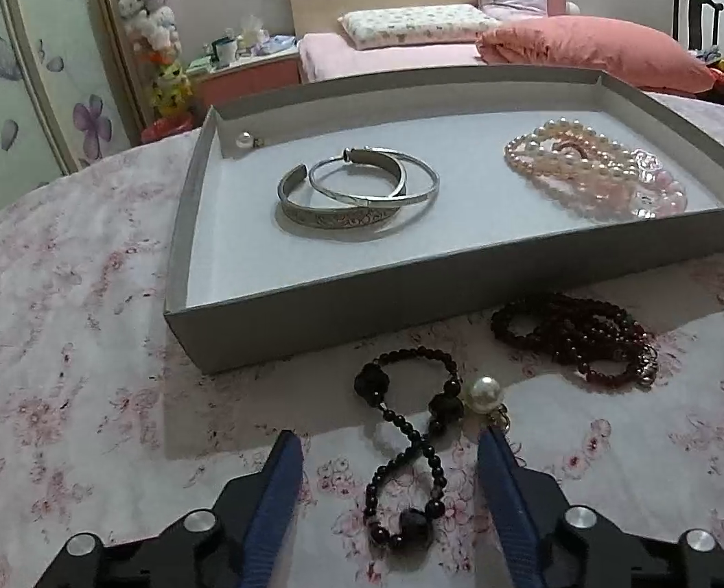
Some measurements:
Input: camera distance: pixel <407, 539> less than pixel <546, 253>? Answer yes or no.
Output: yes
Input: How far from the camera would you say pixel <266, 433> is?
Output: 13.2 cm
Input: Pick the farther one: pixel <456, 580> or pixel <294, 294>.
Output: pixel <294, 294>
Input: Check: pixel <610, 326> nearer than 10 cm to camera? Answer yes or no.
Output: no
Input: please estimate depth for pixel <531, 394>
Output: 13.2 cm
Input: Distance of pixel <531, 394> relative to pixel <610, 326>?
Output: 4.4 cm
